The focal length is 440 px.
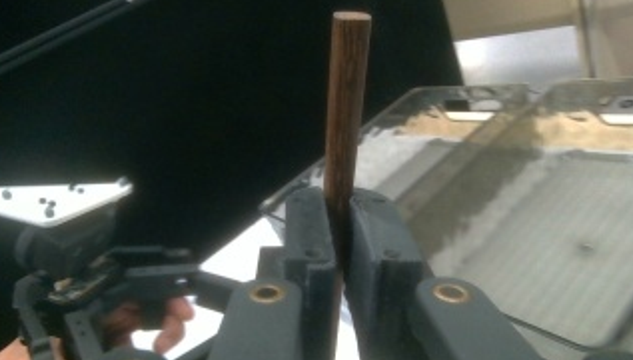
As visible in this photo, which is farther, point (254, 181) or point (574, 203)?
point (254, 181)

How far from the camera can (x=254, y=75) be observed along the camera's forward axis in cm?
134.5

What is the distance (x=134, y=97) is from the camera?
46.61 inches

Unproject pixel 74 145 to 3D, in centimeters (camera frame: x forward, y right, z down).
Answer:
(112.6, -64.3, -9.3)

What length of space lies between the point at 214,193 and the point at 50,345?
115.3cm

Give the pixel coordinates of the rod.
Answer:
(344, 125)

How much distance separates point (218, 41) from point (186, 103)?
20.6cm

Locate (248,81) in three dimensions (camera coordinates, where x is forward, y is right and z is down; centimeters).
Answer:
(133.9, -21.0, -30.4)

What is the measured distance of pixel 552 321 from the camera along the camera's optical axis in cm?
29.5

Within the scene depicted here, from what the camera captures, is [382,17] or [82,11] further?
[382,17]

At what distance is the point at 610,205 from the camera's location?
362 mm

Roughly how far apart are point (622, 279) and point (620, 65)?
1.763 m

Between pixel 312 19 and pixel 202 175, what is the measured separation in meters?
0.609

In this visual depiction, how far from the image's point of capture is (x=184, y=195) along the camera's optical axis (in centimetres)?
130.4

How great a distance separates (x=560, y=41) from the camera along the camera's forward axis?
2166 millimetres

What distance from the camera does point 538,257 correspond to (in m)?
0.347

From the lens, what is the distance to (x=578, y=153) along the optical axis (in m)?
0.435

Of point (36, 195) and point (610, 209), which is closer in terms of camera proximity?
point (36, 195)
